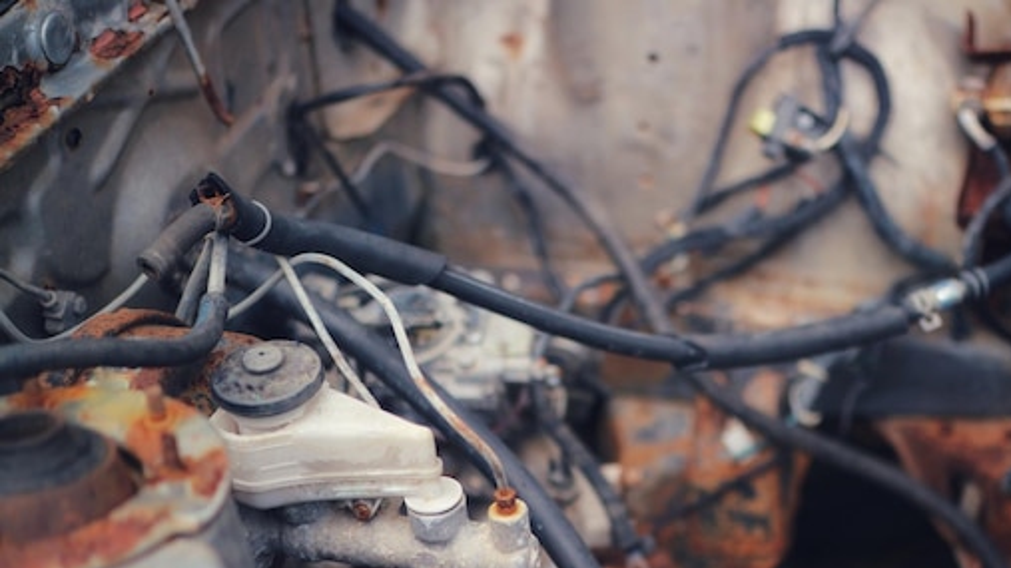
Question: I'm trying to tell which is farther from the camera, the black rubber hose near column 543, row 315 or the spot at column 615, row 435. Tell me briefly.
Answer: The spot at column 615, row 435, I'd say.

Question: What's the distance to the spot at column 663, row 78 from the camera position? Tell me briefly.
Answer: Estimated at 4.6 ft.

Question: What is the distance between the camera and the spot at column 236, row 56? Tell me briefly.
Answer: Close to 4.2 ft.

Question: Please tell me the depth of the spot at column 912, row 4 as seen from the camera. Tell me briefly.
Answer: 4.5 ft, roughly.

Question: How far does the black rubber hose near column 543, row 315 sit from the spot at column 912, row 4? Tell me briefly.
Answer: About 1.3 ft, straight-line.

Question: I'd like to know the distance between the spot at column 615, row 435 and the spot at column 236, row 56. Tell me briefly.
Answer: Somewhere around 1.2 ft.

